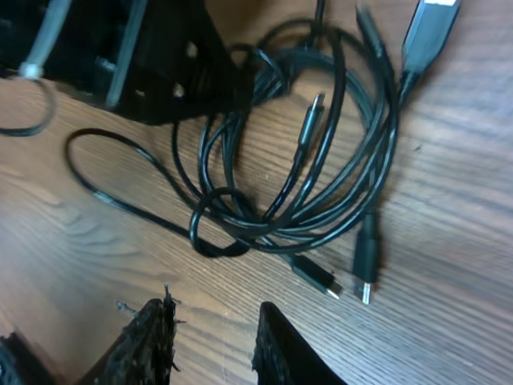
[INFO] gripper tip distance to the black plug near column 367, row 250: 12 centimetres
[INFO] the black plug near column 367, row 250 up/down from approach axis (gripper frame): down: 4 centimetres
